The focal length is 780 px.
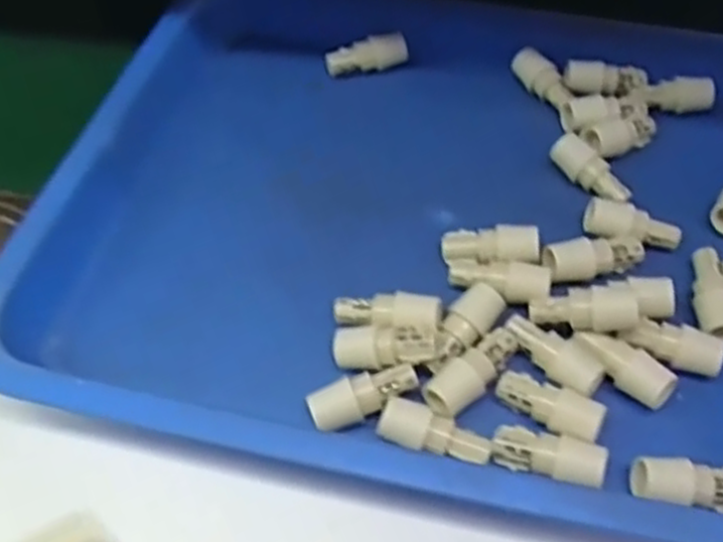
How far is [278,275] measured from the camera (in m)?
0.467

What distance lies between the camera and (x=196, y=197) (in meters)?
0.478

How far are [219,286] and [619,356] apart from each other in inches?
9.00

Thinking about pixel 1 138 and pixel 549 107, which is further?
pixel 1 138

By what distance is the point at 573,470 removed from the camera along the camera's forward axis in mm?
352

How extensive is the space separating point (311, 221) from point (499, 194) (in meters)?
0.118

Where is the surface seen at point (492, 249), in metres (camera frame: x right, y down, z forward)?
(0.071, -0.012, 0.421)

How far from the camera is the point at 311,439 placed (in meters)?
0.362

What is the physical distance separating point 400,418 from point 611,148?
0.712ft

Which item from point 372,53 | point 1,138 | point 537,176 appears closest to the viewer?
point 537,176

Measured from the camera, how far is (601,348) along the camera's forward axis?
15.27 inches

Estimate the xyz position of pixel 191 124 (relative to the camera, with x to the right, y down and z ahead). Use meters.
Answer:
(-0.104, -0.090, 0.490)

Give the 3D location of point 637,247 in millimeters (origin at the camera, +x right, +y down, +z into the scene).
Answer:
(153, -13, 422)

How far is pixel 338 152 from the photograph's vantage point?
0.510 m

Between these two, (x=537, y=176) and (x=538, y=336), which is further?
(x=537, y=176)

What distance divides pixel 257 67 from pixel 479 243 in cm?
20.8

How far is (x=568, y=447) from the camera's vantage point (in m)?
0.357

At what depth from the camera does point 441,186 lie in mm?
495

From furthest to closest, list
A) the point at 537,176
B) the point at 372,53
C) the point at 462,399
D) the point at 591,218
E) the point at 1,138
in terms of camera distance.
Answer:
the point at 1,138, the point at 372,53, the point at 537,176, the point at 591,218, the point at 462,399

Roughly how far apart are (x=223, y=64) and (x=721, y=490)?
38.8 centimetres

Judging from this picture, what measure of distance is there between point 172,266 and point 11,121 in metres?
0.343

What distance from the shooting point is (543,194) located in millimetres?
470

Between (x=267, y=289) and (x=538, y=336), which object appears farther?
(x=267, y=289)
